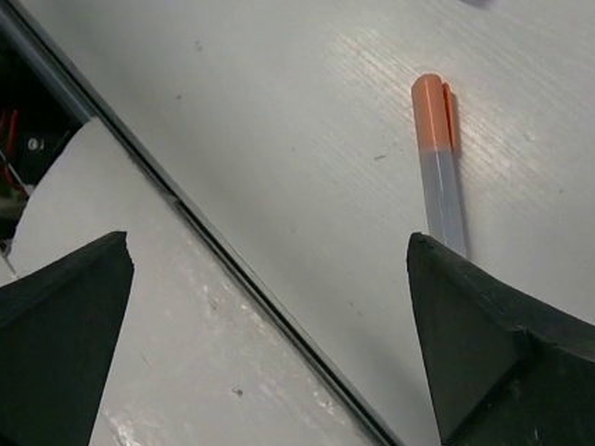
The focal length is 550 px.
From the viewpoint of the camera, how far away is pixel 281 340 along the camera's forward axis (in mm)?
342

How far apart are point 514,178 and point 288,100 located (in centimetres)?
14.8

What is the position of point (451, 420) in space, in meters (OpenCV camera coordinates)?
(0.030, 0.039, 0.113)

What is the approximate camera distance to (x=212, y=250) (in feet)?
1.22

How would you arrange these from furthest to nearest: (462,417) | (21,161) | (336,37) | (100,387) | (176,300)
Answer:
(21,161)
(176,300)
(336,37)
(100,387)
(462,417)

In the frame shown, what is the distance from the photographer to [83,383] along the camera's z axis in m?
0.12

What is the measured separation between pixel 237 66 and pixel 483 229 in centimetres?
19.6

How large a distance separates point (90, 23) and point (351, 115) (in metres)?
0.25

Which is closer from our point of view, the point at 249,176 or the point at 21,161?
the point at 249,176

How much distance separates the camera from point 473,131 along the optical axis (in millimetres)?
305

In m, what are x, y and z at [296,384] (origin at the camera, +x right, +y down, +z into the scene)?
(-0.001, 0.095, 0.335)

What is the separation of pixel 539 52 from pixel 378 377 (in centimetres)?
20.1

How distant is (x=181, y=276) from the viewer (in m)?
0.38

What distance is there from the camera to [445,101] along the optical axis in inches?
12.07

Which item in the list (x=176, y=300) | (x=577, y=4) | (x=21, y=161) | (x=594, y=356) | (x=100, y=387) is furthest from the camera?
(x=21, y=161)

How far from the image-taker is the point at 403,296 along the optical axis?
0.32 metres

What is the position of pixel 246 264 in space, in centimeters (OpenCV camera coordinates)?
(-3.4, 2.6, 36.2)

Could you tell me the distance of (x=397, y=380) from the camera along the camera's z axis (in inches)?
12.39

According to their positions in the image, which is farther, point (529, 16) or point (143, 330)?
point (143, 330)

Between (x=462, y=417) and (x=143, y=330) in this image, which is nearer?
(x=462, y=417)

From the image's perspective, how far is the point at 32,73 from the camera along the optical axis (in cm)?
45.2

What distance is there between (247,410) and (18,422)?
269 mm
